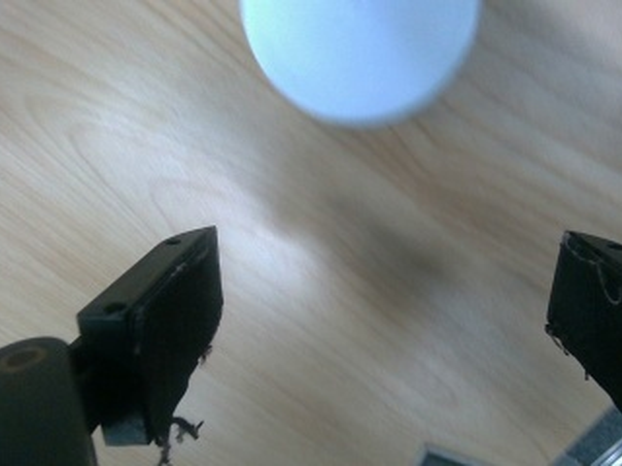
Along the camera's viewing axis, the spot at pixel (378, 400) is 0.148 m out.
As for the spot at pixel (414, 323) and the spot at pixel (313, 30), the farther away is the spot at pixel (414, 323).
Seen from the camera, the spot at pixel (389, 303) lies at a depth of 0.139 m.
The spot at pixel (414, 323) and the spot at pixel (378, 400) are 0.032 m apart.
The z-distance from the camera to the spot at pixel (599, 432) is 0.140 m.
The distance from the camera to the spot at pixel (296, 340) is 0.146 m.
